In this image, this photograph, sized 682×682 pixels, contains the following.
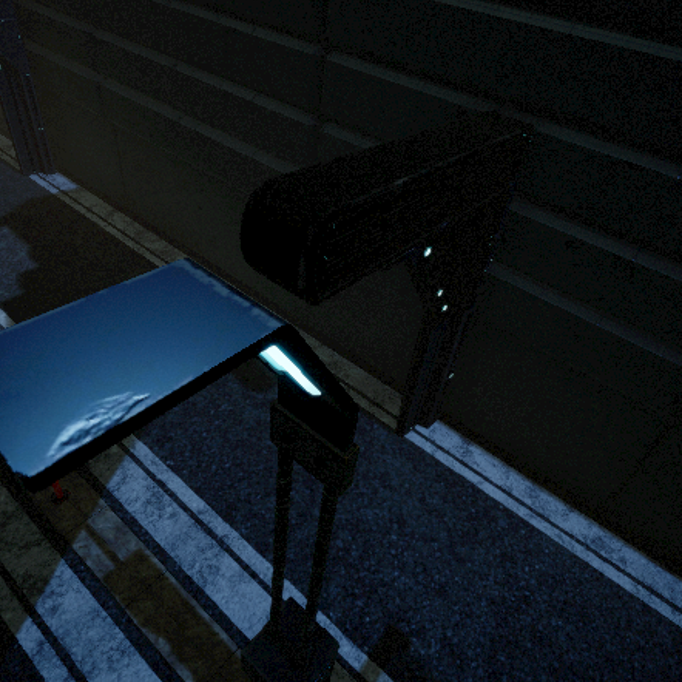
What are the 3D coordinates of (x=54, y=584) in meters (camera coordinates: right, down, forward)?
(-3.21, 2.72, 6.06)

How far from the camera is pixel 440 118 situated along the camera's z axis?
5785 millimetres

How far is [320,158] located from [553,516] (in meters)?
6.35

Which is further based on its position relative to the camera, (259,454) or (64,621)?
(259,454)

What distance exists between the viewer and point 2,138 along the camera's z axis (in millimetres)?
14843

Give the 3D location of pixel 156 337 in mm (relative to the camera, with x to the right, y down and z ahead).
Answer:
(-363, -13, 1016)

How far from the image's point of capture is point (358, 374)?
29.6ft

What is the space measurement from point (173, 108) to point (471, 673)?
9904 mm

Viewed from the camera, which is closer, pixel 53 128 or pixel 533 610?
pixel 533 610

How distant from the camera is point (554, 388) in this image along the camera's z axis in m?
6.78

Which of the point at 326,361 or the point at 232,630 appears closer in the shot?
the point at 232,630

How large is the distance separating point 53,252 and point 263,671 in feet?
33.4

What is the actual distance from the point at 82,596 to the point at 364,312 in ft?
17.7

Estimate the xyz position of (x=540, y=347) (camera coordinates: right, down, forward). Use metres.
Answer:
(2.67, 0.07, 6.39)

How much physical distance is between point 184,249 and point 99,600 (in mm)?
7503

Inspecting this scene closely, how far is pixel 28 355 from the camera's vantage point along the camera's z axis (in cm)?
95

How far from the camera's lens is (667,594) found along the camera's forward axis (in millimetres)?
6499

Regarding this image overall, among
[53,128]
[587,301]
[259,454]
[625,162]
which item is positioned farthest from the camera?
[53,128]

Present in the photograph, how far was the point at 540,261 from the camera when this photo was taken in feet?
19.1

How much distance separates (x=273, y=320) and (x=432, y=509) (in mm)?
6680

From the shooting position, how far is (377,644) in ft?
19.1

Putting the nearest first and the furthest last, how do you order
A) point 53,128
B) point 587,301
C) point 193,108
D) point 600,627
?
point 587,301
point 600,627
point 193,108
point 53,128

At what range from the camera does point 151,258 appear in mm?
11068
